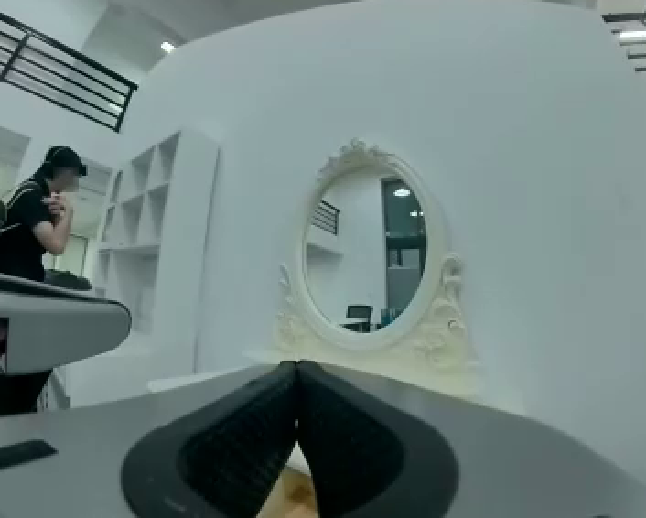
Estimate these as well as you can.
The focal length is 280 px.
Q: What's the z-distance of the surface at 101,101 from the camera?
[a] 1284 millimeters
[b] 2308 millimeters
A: [b]
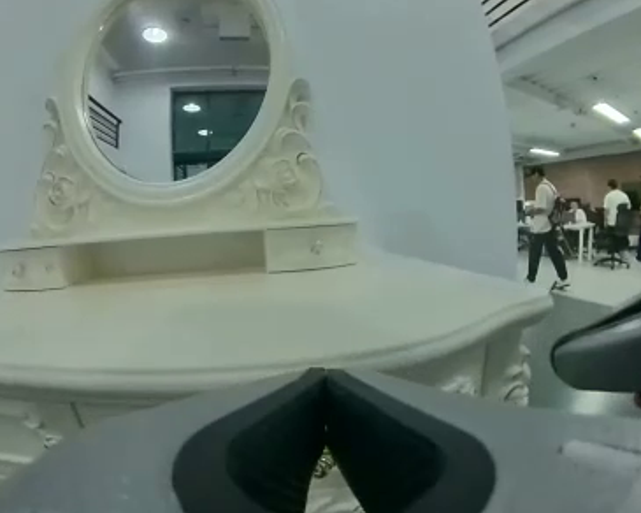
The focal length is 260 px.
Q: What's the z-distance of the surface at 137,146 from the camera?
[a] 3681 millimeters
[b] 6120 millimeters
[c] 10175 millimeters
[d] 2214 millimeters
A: [a]
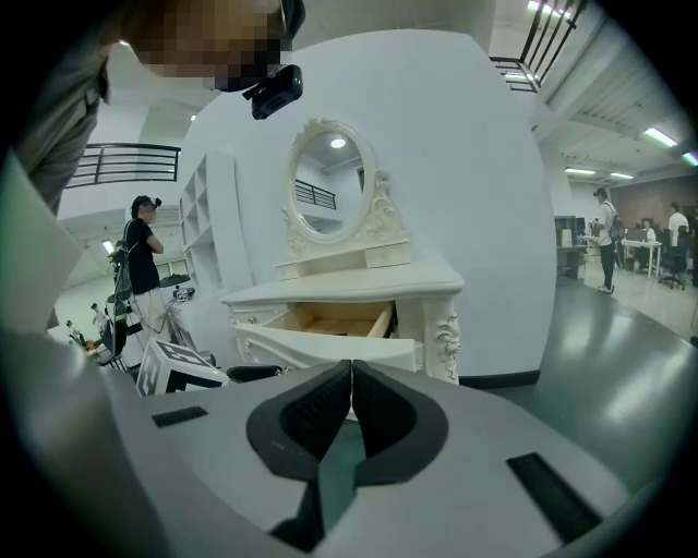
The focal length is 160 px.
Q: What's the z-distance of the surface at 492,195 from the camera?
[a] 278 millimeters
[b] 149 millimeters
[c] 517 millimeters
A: [c]
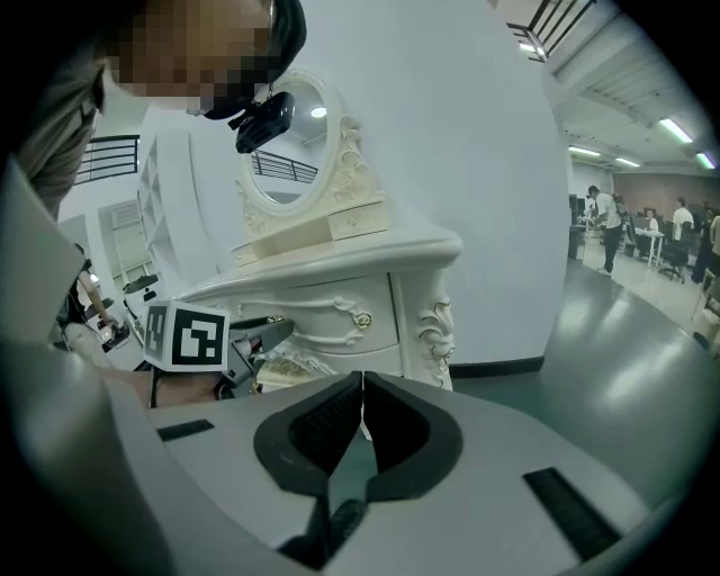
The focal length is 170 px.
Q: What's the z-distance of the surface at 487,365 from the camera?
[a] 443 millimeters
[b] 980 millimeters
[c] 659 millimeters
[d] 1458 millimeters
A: [c]
